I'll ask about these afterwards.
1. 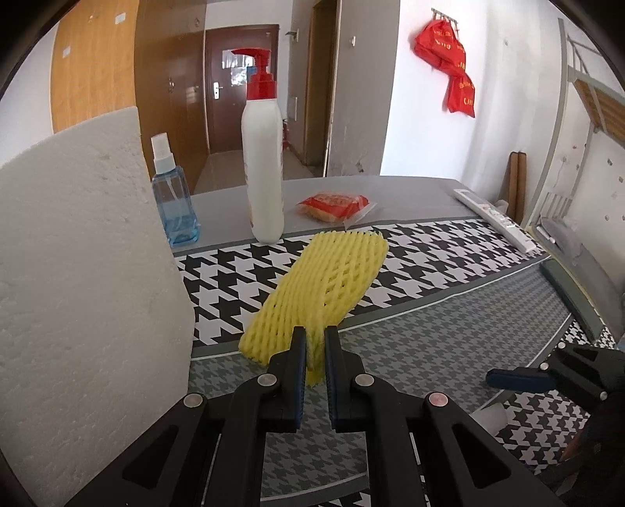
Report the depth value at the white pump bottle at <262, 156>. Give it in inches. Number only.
7.5
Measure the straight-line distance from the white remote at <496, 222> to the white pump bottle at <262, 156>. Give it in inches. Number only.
14.5
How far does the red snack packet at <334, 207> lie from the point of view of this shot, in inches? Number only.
10.9
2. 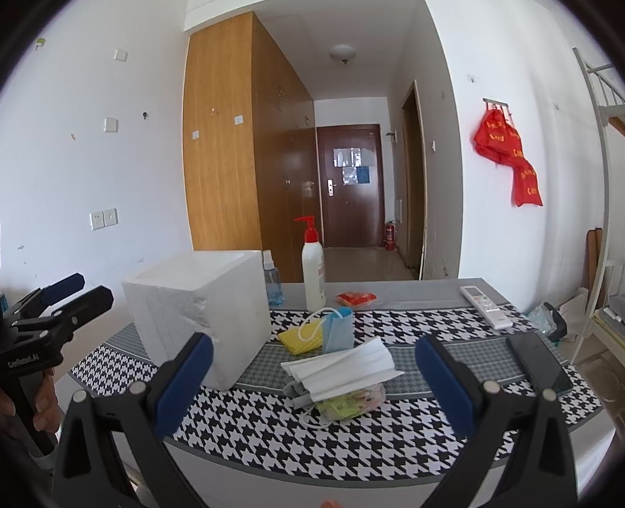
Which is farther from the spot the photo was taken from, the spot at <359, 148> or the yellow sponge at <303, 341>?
spot at <359, 148>
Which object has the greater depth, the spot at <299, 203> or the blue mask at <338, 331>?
spot at <299, 203>
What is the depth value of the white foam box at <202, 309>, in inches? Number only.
10.0
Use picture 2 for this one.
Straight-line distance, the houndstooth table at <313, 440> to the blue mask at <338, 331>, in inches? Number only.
6.0
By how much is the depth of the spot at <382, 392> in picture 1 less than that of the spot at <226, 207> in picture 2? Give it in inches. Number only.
59.6
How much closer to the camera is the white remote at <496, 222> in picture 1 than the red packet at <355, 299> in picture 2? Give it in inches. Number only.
7.8
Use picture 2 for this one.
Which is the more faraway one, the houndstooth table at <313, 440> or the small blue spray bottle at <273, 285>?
small blue spray bottle
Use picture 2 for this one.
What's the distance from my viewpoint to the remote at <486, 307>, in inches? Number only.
15.7
